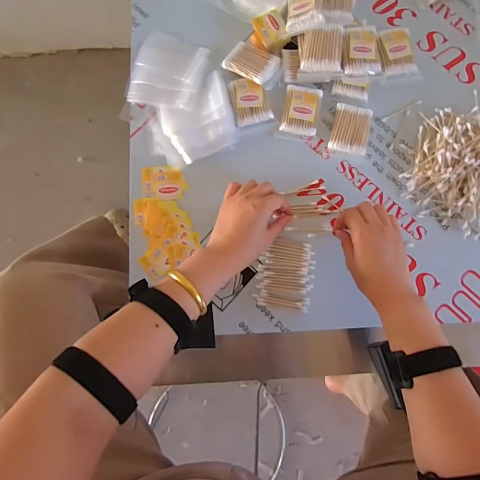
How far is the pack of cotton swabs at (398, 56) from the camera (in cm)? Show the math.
Edges: (393, 28), (401, 77)
Actual size ~ 7.8 cm
Size in the image = sqrt((401 - 393)**2 + (77 - 28)**2) = 50 px
Focal length ~ 350 px
Distance = focal length * actual size / size in the image = 350 * 7.8 / 50 = 54.6 cm
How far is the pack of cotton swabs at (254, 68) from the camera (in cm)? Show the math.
Edges: (227, 54), (277, 77)
Actual size ~ 8.4 cm
Size in the image = sqrt((277 - 227)**2 + (77 - 54)**2) = 55 px
Distance = focal length * actual size / size in the image = 350 * 8.4 / 55 = 53.5 cm
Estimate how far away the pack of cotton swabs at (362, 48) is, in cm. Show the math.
Edges: (361, 26), (361, 76)
Actual size ~ 7.8 cm
Size in the image = 76 - 26 = 50 px
Distance = focal length * actual size / size in the image = 350 * 7.8 / 50 = 54.6 cm
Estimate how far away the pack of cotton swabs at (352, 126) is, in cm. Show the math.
Edges: (356, 106), (345, 154)
Actual size ~ 7.6 cm
Size in the image = sqrt((356 - 345)**2 + (154 - 106)**2) = 49 px
Distance = focal length * actual size / size in the image = 350 * 7.6 / 49 = 54.3 cm
